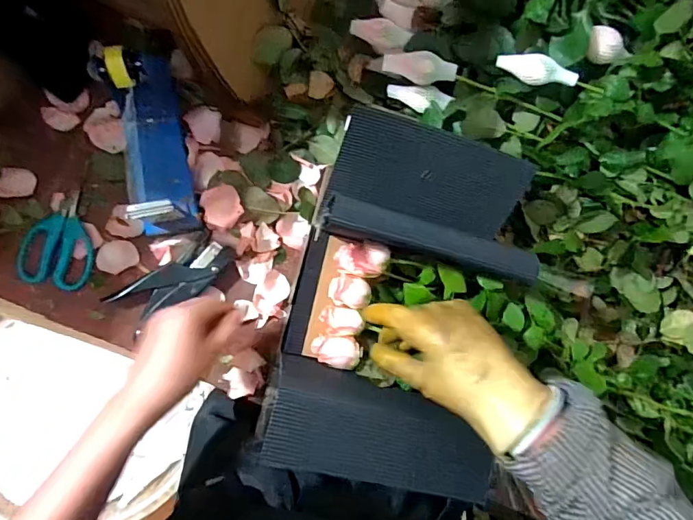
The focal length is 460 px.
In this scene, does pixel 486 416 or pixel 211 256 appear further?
pixel 211 256

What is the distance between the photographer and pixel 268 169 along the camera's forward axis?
0.578m

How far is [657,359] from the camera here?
63.5 cm

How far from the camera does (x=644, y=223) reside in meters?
0.564

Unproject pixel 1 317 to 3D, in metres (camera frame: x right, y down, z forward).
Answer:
(-0.754, 0.125, 1.030)

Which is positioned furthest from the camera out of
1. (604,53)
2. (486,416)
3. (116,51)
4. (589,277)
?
(589,277)

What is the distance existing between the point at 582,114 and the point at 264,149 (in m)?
0.379

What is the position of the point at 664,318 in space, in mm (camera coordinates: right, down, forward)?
(462, 85, 651)

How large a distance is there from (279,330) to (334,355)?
0.366 feet

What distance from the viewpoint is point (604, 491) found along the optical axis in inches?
12.15

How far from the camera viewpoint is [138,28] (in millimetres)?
558

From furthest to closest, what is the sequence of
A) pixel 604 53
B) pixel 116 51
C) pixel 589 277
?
pixel 589 277 → pixel 604 53 → pixel 116 51

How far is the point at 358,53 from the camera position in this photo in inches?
22.85

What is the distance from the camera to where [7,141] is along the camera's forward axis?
55.1 centimetres

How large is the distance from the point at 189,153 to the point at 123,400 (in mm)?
293

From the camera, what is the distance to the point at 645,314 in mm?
626

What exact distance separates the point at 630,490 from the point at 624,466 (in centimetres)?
1.6

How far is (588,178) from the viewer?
542mm

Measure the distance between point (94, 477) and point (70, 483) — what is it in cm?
1.7

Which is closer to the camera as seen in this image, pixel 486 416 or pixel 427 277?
pixel 486 416

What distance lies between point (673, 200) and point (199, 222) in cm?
57.2

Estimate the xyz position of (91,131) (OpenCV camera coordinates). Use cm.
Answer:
(-29.7, -15.0, 54.6)
